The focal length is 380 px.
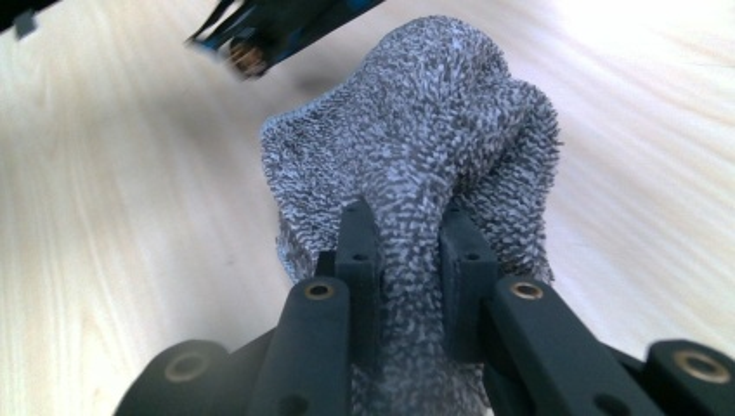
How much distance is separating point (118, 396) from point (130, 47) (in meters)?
0.276

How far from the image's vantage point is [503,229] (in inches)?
3.79

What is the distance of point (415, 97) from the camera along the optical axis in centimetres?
9.9

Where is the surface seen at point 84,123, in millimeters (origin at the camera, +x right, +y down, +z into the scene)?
(-210, -62, 277)

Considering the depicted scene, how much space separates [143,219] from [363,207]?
7.10 inches

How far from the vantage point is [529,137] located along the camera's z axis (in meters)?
0.110

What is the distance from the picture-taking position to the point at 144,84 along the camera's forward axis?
284 millimetres

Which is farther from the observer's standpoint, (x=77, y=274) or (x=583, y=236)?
(x=77, y=274)

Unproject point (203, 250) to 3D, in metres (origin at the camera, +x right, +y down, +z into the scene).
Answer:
(-0.086, 0.023, 0.198)

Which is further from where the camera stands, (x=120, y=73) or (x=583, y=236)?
(x=120, y=73)

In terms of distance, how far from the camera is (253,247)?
19.1 centimetres

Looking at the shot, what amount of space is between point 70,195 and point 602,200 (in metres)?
0.306

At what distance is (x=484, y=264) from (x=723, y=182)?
0.500 ft

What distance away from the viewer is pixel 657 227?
15.2 centimetres

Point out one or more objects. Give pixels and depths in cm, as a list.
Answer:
- cloth [434,130]: 9.4 cm

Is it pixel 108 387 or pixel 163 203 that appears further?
pixel 163 203

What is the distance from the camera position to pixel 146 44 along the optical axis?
31.0cm

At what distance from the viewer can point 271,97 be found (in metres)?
0.243
